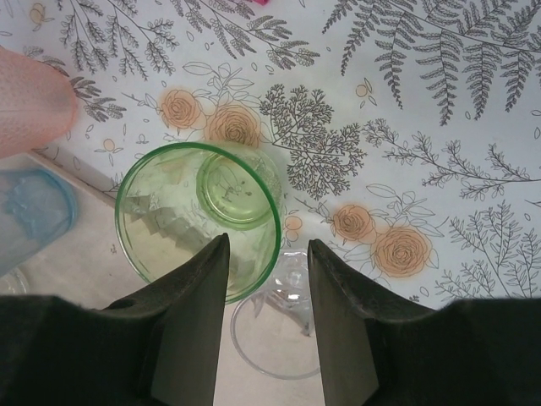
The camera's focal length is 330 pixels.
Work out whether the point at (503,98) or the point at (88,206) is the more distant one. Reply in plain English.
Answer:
It's the point at (88,206).
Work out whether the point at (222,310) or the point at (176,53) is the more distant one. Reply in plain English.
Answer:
It's the point at (176,53).
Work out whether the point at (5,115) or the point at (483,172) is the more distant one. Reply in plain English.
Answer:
It's the point at (483,172).
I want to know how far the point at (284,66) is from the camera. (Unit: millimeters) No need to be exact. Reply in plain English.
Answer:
I'd say 217 mm.
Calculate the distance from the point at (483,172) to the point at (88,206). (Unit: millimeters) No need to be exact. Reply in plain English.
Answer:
Roughly 292 mm.
